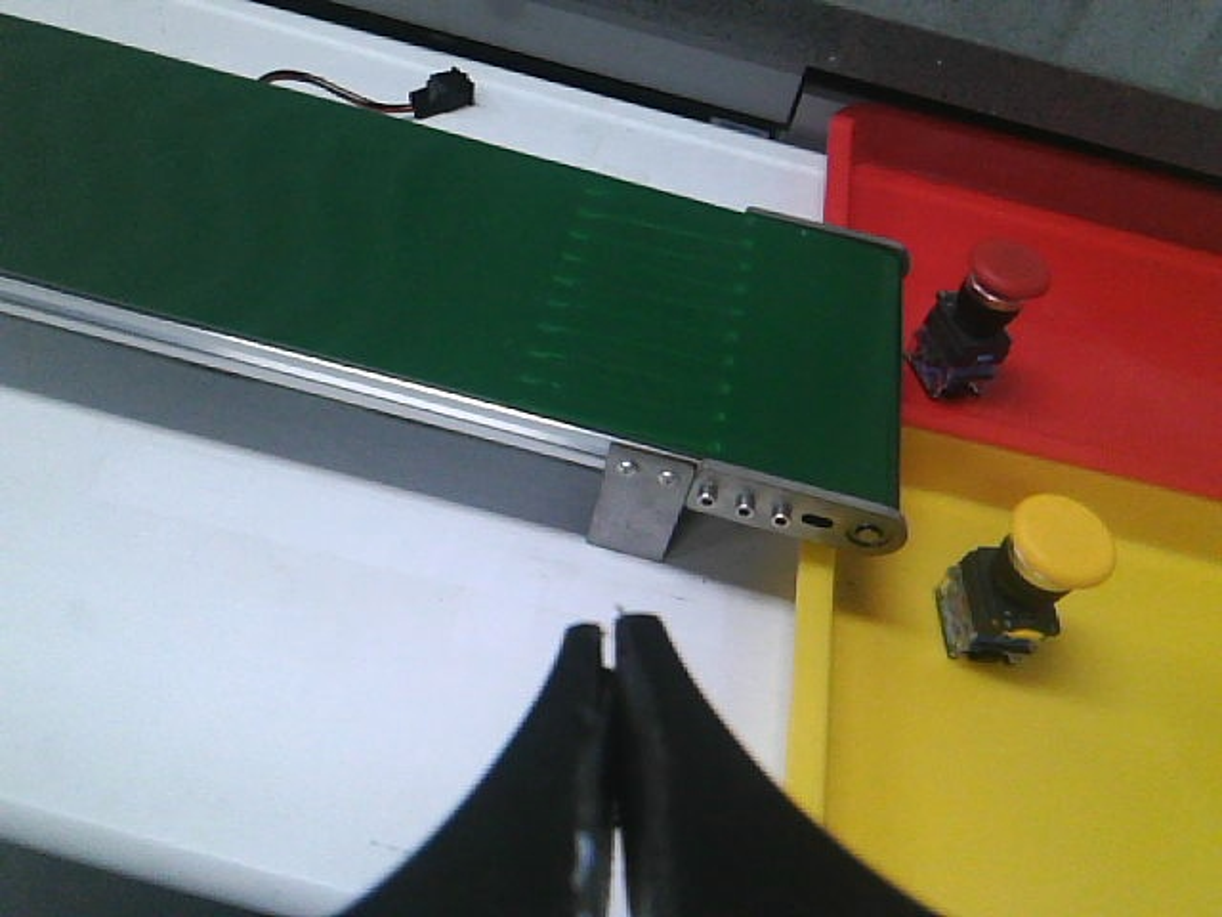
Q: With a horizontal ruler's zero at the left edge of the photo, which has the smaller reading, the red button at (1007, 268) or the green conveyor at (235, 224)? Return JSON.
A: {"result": "the green conveyor"}
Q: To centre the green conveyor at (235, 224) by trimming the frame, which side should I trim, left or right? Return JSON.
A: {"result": "right"}
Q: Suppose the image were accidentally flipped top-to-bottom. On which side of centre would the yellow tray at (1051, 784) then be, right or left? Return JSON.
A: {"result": "right"}
